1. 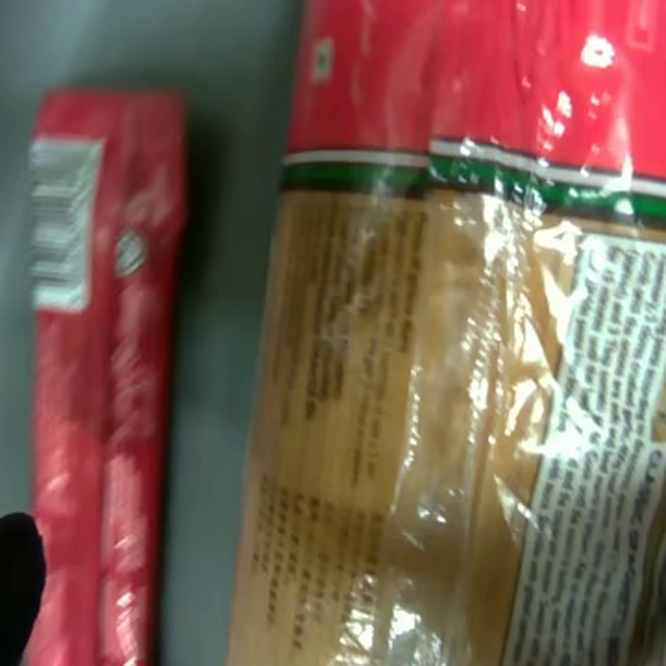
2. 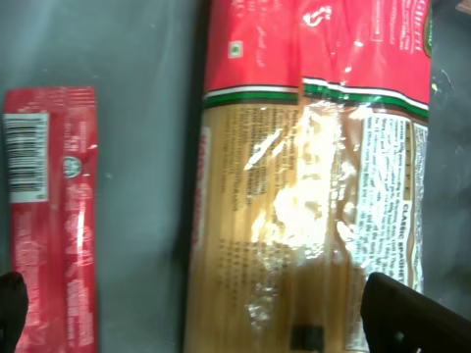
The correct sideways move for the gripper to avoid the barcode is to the right.
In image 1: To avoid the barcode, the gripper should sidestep right.
